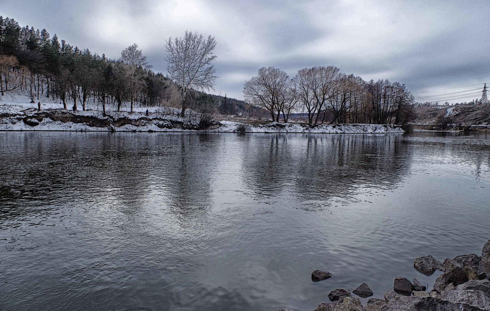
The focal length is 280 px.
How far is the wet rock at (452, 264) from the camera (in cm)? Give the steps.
Opposite edges: (442, 269), (462, 267)
True span ≈ 30.5 cm
Apparent span = sqrt((462 - 442)^2 + (269 - 267)^2) = 20 px
Depth = focal length * true span / apparent span = 280 * 30.5 / 20 = 427.0 cm
